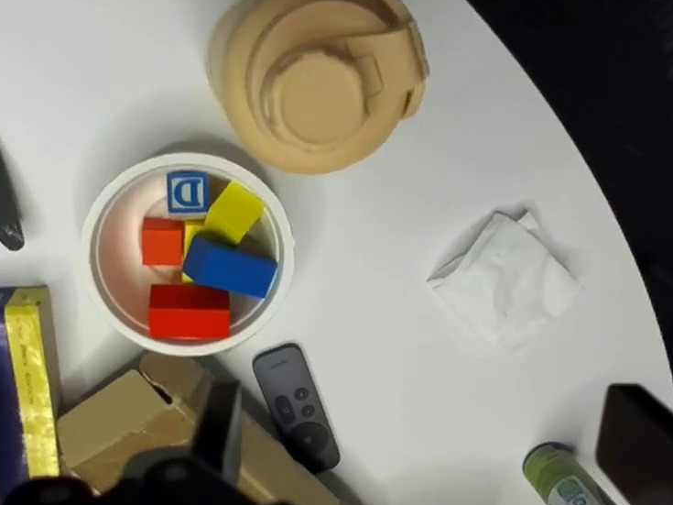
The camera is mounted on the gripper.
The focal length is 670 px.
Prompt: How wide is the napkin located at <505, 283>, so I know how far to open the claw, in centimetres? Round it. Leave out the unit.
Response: 11

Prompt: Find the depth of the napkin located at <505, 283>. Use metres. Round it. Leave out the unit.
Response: 0.58

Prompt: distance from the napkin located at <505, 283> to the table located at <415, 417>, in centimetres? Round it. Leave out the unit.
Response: 16

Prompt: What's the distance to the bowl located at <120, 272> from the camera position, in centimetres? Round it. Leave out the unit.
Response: 52

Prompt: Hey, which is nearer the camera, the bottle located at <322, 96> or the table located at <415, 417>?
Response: bottle

